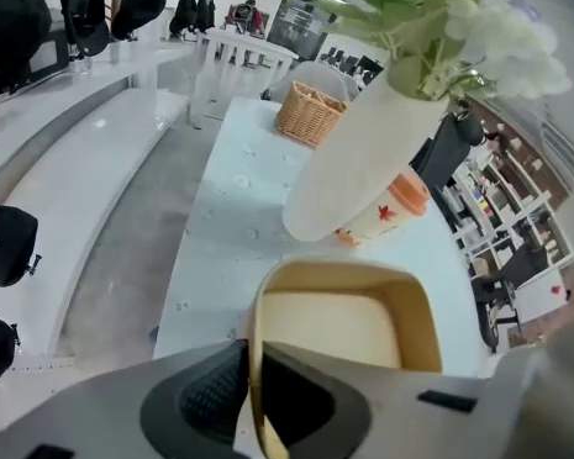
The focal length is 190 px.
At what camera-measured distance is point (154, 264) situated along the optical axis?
0.693 metres

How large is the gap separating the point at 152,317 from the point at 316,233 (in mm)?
753

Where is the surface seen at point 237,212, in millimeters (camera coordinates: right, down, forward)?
(-56, -20, 210)

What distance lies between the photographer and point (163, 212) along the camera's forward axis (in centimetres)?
85.0

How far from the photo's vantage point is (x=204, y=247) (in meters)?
0.167

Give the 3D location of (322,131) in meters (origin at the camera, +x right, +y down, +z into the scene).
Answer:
(0.082, -0.213, 0.395)

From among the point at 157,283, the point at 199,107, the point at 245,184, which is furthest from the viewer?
the point at 199,107

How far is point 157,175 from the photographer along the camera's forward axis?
37.65 inches

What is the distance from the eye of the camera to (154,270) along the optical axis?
679 millimetres

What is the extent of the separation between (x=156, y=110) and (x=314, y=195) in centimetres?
157.0

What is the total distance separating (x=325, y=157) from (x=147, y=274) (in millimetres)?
839

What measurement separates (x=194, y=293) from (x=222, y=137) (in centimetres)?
24.8

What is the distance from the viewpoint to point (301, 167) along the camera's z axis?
1.126 ft

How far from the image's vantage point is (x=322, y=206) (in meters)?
0.190

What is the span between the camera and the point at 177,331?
4.57 inches

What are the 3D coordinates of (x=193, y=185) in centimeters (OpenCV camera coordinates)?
(-56.0, -28.0, 103.7)

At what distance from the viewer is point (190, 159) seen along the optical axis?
1.153 meters

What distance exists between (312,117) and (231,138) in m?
0.186

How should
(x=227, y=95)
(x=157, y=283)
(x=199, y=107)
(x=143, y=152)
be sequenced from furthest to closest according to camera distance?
(x=227, y=95), (x=199, y=107), (x=143, y=152), (x=157, y=283)

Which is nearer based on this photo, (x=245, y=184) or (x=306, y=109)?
(x=245, y=184)

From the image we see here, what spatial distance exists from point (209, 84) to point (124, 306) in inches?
74.39

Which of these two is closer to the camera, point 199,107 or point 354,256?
point 354,256

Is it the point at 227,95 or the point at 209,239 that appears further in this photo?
the point at 227,95
